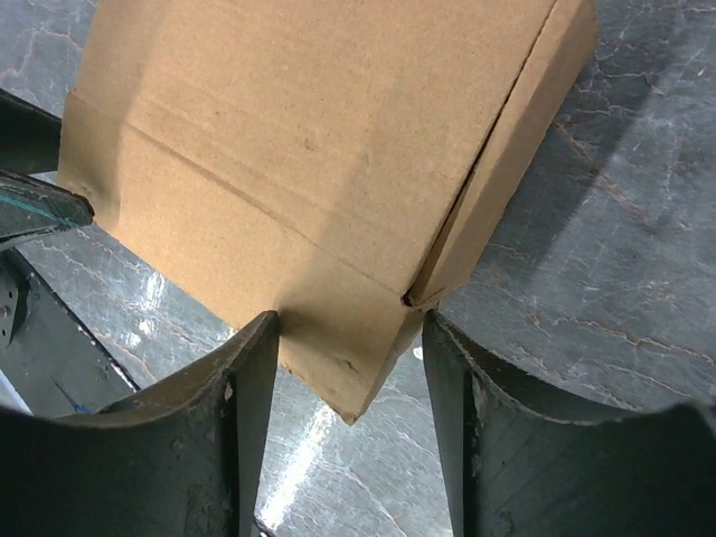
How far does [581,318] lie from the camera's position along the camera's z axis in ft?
0.510

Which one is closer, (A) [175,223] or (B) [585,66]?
(B) [585,66]

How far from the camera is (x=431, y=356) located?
0.132 metres

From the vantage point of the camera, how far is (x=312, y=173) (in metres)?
0.135

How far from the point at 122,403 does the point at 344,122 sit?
3.65 inches

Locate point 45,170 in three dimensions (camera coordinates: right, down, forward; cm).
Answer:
(-15.2, -4.8, 21.2)

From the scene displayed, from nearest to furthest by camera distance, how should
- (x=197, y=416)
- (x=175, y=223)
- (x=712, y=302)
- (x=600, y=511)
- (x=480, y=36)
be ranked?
(x=600, y=511), (x=197, y=416), (x=480, y=36), (x=712, y=302), (x=175, y=223)

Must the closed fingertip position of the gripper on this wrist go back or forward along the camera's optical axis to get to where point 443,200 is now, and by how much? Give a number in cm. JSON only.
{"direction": "back", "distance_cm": 3.3}

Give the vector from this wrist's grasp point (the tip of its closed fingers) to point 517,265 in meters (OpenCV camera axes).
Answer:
(0.063, -0.020, 0.015)

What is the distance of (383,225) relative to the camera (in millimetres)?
125

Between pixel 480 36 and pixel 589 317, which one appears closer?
pixel 480 36

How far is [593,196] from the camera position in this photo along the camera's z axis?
0.490 feet

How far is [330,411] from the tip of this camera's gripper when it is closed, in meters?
0.087

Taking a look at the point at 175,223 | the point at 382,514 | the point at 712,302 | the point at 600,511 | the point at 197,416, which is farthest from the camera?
the point at 382,514

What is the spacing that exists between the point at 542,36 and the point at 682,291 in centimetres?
9.5

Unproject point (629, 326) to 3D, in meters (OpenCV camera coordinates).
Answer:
(0.093, 0.019, 0.148)

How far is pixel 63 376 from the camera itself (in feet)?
1.131

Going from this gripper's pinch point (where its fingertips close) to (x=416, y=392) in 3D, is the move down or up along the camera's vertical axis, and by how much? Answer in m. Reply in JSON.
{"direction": "down", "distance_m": 0.036}

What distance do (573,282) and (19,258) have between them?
419 millimetres

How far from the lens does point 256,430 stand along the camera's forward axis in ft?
0.372

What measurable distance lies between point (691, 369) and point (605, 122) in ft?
0.282

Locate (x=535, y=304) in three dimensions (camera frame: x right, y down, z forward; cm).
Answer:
(6.7, 1.3, 16.3)

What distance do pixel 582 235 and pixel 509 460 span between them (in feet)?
0.361

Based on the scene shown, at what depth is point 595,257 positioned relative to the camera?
15.1cm

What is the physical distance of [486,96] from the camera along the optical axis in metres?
0.111

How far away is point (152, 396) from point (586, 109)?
155 millimetres

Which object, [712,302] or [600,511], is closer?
[600,511]
